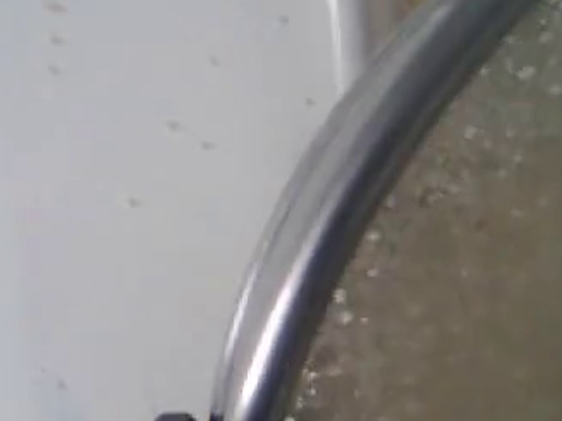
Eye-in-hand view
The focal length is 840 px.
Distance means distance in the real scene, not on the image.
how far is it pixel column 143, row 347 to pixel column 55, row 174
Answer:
About 0.046 metres.
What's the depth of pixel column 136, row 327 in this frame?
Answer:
About 0.200 metres.
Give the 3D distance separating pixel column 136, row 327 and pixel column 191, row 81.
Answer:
About 0.060 metres.
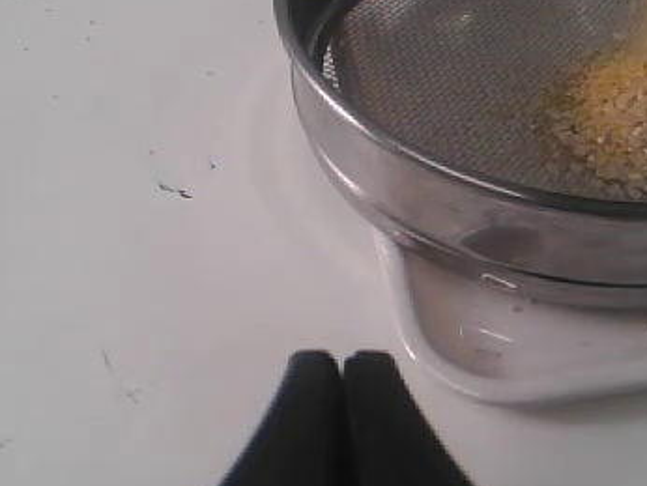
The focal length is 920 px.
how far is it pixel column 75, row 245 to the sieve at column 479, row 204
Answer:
About 0.142 metres.
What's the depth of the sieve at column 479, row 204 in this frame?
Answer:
About 0.248 metres.
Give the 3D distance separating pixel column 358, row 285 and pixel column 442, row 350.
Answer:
About 0.037 metres.
